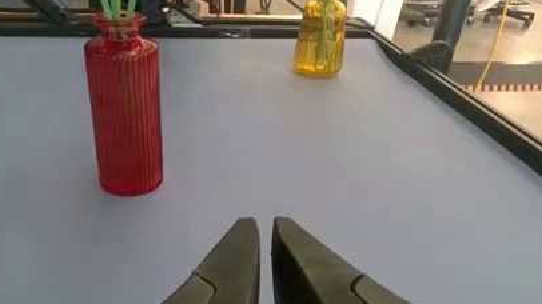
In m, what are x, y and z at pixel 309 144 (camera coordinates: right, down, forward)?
(0.038, -0.007, 0.463)

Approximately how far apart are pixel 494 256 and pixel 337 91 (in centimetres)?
31.0

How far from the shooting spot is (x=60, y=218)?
32.2 cm

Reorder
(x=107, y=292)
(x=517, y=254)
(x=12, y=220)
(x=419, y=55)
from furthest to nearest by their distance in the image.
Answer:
(x=419, y=55) → (x=517, y=254) → (x=12, y=220) → (x=107, y=292)

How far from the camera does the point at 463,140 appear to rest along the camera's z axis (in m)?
0.507

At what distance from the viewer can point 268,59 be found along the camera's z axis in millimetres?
686

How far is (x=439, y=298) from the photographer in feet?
0.992

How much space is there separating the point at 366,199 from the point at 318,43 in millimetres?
283

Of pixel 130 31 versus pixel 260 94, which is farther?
pixel 260 94

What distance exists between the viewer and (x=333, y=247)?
1.091 ft

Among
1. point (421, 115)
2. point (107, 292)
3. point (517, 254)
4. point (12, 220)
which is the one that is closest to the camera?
point (107, 292)

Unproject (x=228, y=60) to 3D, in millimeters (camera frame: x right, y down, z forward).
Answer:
(-66, -139, 666)

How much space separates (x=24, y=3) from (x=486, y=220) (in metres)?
0.793

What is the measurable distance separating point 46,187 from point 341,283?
34.7 centimetres

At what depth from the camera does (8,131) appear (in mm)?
421

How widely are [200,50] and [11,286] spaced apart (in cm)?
50.6

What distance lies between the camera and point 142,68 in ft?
0.963

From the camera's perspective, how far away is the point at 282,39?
78.6 cm

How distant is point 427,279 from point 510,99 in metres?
3.028

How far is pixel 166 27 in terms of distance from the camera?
739mm

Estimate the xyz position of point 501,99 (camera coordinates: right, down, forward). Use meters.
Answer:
(1.461, -0.334, 2.944)

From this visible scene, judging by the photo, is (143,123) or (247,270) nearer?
(247,270)

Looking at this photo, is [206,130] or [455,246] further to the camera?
[206,130]
